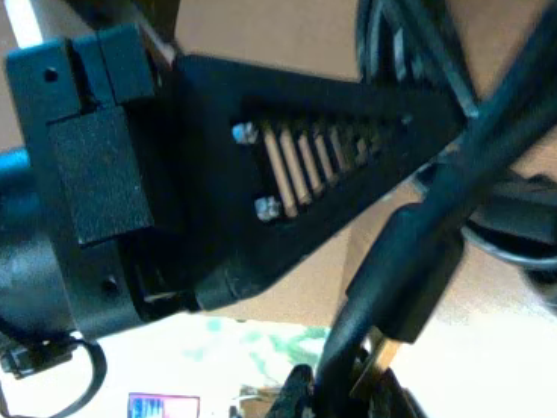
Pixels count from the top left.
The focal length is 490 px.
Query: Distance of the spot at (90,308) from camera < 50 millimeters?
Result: no
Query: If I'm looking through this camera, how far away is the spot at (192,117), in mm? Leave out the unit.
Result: 129
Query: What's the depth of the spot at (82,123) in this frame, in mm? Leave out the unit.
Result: 109
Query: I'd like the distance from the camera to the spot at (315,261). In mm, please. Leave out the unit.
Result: 931
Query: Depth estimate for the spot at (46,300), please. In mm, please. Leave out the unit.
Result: 132
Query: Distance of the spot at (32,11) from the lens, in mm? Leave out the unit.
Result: 148
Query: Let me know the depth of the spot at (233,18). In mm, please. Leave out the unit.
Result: 838
